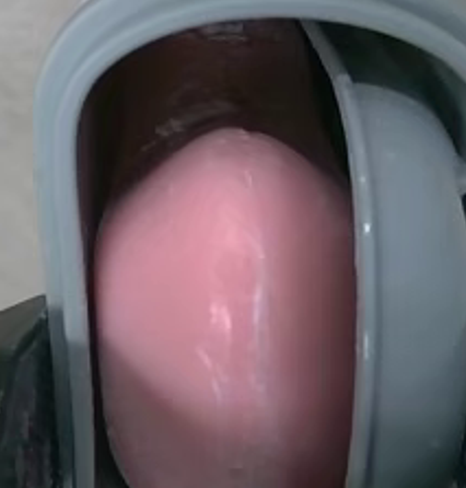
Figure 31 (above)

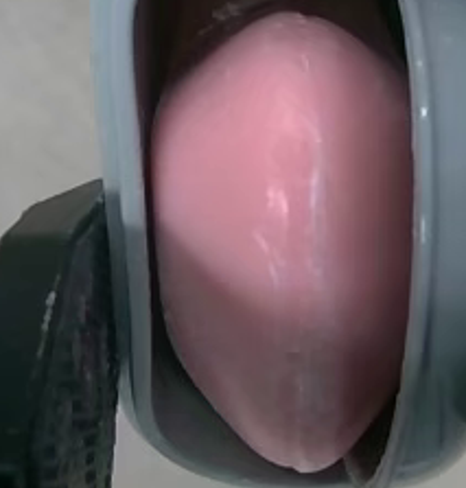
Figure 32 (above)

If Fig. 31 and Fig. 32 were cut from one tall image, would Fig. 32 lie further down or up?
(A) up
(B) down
(B) down

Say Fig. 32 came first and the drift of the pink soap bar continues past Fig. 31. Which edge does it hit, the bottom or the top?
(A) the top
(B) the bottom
(B) the bottom

